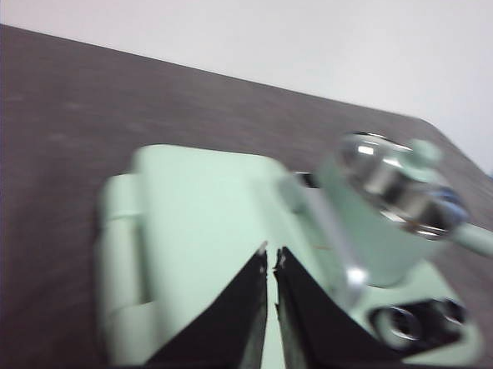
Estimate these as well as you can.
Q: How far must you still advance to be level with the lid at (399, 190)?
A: About 255 mm.
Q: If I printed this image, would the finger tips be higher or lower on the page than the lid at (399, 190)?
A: Lower.
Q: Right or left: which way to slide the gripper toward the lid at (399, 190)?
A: Right.
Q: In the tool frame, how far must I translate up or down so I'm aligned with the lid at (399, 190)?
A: Down 87 mm.
